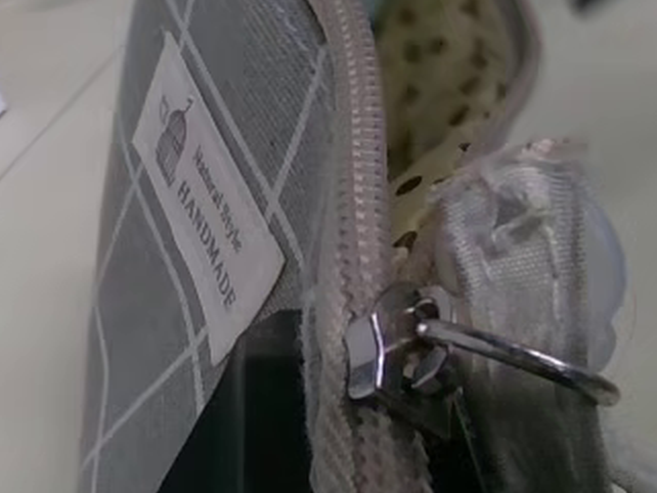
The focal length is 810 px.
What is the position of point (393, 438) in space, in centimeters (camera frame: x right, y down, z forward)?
(0.5, 1.5, 6.3)

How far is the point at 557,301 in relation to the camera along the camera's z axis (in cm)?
6.3

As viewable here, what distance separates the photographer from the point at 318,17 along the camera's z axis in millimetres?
97

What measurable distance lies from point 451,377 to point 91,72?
36.7 cm

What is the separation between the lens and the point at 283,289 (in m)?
0.098

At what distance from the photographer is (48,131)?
354 mm

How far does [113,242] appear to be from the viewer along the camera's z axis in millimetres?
165

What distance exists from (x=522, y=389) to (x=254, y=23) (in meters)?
0.070

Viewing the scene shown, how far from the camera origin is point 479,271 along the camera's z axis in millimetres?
66

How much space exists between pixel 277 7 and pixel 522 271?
0.193 feet

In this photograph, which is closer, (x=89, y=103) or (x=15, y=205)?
(x=15, y=205)

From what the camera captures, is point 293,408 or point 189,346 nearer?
point 293,408

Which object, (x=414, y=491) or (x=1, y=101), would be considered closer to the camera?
(x=414, y=491)

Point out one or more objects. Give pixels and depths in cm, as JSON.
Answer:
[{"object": "grid pouch", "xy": [203, 193], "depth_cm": 12.5}]

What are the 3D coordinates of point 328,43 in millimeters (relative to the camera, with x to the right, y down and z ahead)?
(0, -23, 93)

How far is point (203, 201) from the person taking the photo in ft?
0.409

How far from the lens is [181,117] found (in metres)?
0.137
